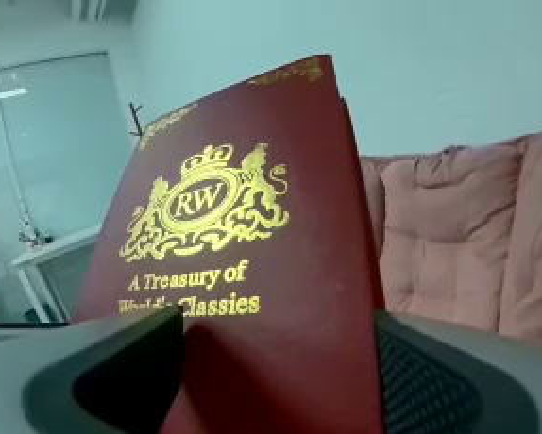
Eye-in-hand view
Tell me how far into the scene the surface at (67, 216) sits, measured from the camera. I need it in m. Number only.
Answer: 2.14
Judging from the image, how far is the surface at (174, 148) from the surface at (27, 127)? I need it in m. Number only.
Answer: 2.77
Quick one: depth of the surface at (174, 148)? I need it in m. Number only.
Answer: 0.14
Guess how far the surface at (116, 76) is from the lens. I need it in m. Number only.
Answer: 2.33
